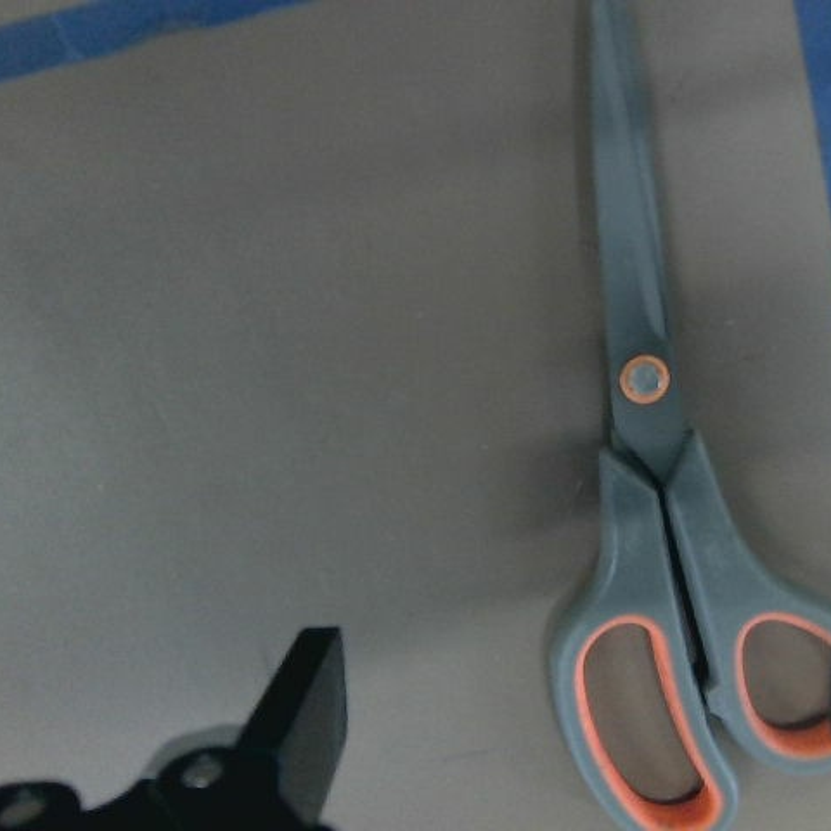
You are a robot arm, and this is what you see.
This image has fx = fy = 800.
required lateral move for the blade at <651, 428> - right
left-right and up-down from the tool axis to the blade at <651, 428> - 17 mm right / 53 mm up
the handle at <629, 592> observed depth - 186 mm
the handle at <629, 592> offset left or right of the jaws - 13 mm right
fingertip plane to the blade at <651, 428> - 27 mm
